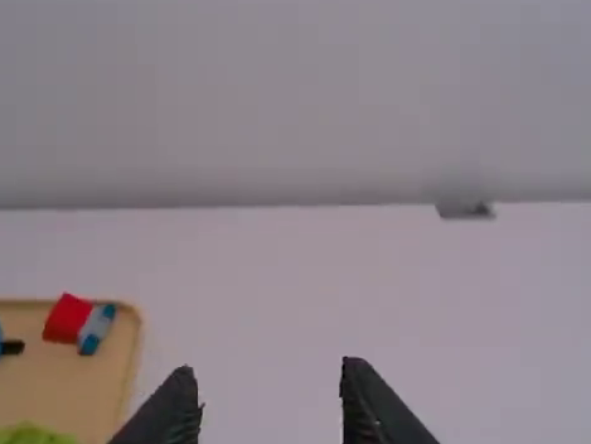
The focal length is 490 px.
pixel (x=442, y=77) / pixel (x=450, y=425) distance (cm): 34.0
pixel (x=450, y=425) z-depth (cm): 38.3
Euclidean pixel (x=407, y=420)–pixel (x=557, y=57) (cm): 55.5
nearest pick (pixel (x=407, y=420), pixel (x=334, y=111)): pixel (x=407, y=420)
